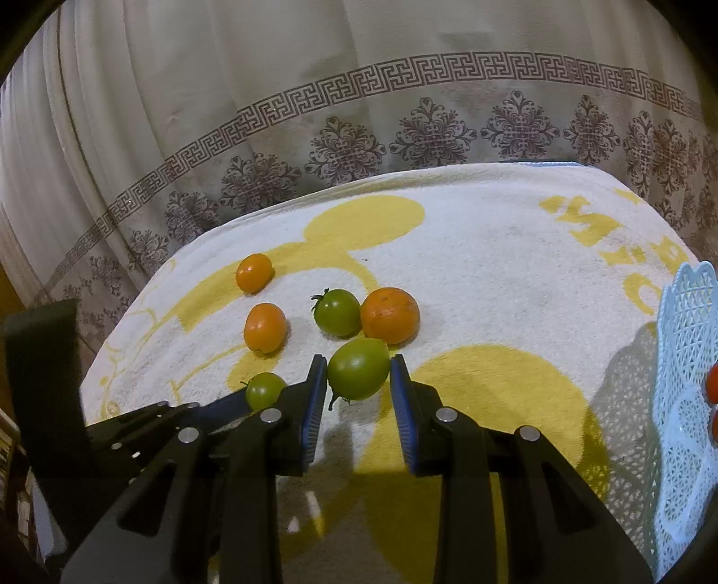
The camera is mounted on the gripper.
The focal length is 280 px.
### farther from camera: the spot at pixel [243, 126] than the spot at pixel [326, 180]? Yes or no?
no

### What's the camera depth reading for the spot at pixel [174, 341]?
about 25.6 centimeters

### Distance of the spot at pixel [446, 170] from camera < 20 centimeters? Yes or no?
no

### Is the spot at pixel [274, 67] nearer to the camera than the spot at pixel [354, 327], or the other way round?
the spot at pixel [354, 327]

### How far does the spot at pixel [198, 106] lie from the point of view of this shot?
about 35.7 centimeters

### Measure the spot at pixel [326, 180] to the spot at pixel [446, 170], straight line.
about 22.0 centimeters

